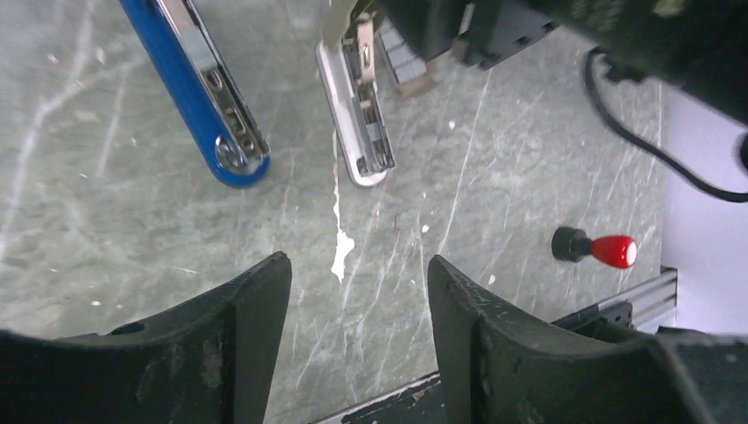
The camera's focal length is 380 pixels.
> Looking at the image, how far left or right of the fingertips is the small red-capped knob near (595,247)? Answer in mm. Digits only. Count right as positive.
+245
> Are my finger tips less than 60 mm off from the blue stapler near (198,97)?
No
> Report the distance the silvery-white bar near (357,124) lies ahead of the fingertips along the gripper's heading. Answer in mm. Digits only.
142
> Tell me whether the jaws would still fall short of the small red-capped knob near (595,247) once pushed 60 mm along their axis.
Yes
